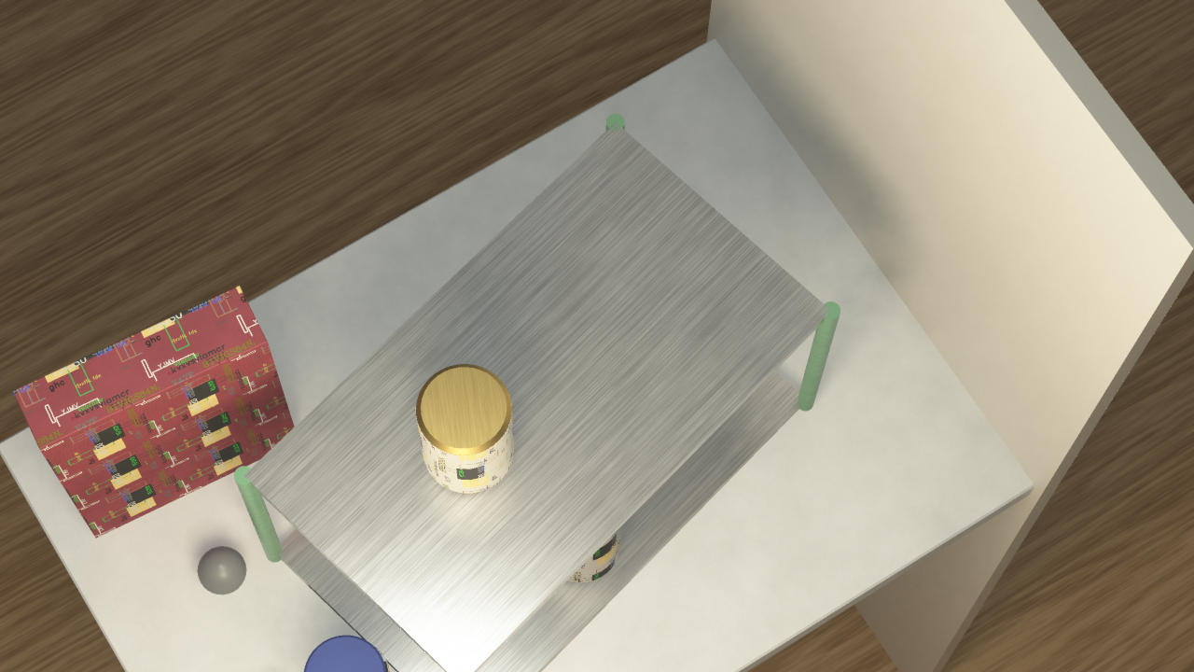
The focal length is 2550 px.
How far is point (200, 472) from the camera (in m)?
2.259
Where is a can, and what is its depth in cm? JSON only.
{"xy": [465, 427], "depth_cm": 195.3}
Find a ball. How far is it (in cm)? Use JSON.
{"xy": [221, 570], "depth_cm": 222.7}
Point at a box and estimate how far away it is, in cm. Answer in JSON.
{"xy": [159, 412], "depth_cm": 208.6}
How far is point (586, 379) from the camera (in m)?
2.084
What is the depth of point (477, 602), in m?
2.019
